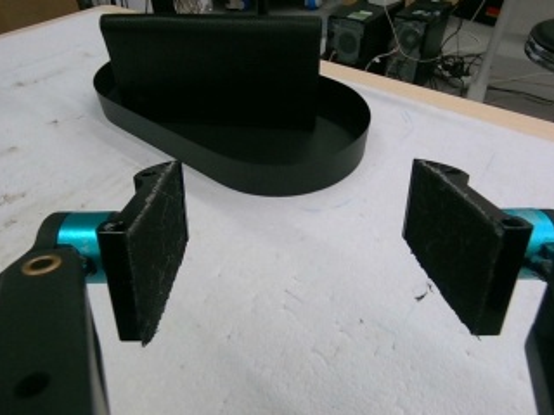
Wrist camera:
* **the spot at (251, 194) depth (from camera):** 11.3 in
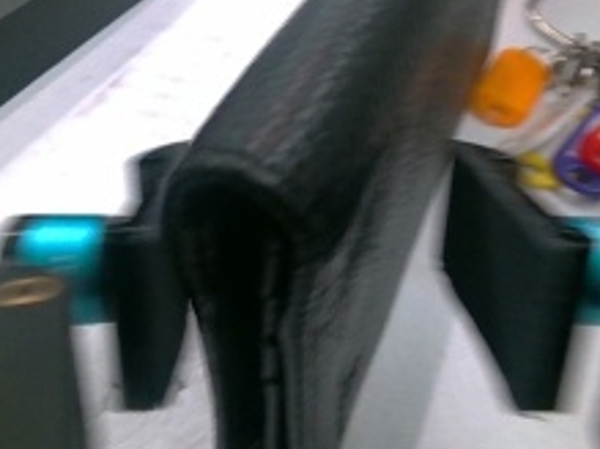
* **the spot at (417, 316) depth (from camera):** 6.3 in
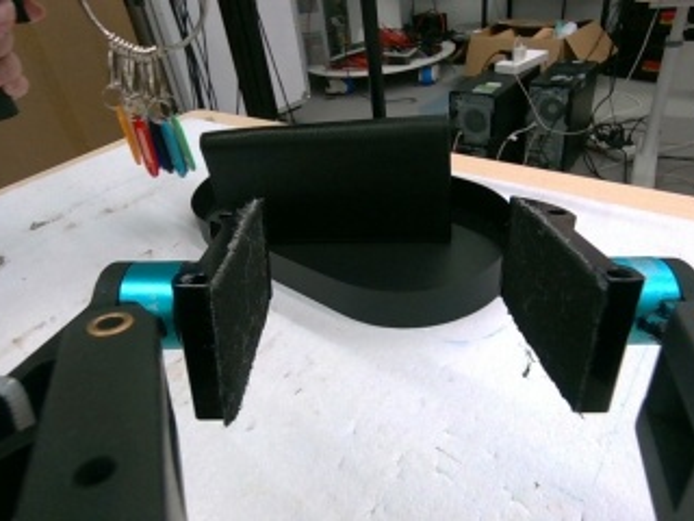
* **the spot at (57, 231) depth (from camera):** 18.6 in
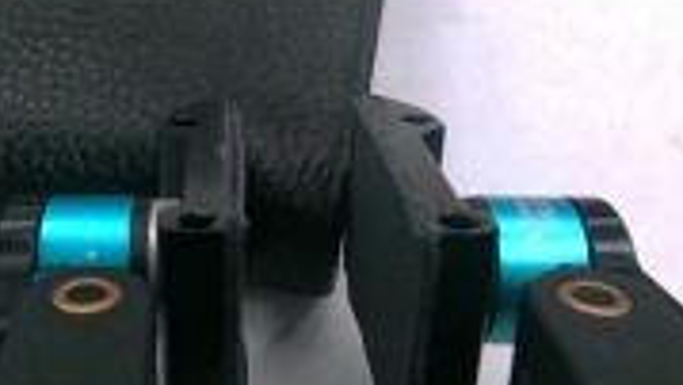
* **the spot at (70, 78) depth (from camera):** 4.0 in
